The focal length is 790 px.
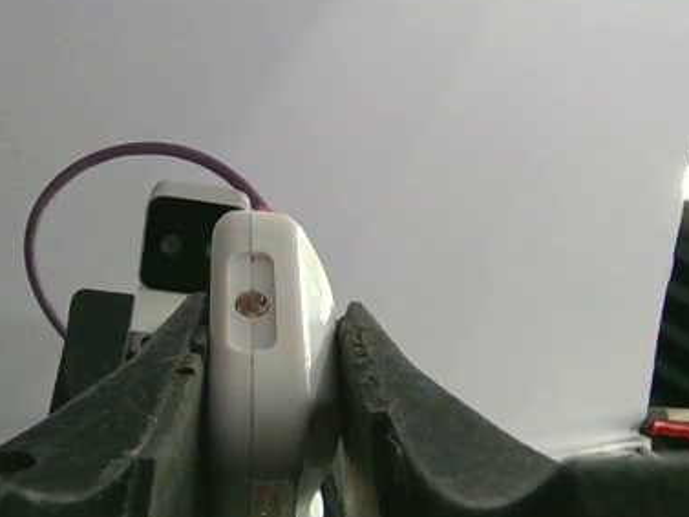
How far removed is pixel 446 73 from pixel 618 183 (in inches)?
9.49

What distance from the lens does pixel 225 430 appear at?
4.36 inches

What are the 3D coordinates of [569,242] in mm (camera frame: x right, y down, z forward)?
(247, -19, 894)

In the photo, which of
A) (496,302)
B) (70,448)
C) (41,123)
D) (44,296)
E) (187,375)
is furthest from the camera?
(496,302)

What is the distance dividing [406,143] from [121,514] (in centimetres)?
75.8

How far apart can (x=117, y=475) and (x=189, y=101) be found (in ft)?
2.29

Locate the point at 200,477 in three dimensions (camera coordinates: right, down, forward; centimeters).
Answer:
(-2.0, 3.0, 10.9)

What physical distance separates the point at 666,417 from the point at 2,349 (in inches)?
32.68

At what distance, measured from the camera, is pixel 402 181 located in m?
0.82

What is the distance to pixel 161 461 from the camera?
78 millimetres

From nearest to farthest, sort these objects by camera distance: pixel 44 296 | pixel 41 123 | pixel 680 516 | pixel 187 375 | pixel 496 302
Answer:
1. pixel 680 516
2. pixel 187 375
3. pixel 41 123
4. pixel 44 296
5. pixel 496 302

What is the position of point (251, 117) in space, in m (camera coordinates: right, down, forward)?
(-0.091, -0.136, 0.754)

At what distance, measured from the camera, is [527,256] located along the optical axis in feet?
2.91

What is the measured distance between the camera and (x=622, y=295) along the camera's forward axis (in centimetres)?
93.9

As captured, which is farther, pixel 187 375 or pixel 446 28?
pixel 446 28

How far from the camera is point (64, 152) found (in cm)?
71.7

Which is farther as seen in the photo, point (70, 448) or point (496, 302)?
point (496, 302)

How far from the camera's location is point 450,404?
9.5 cm

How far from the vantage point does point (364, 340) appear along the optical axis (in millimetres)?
119

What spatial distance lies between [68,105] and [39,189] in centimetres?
8.4

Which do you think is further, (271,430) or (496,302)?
(496,302)

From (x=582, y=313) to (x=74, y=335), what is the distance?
0.76 m

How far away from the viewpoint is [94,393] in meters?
0.10
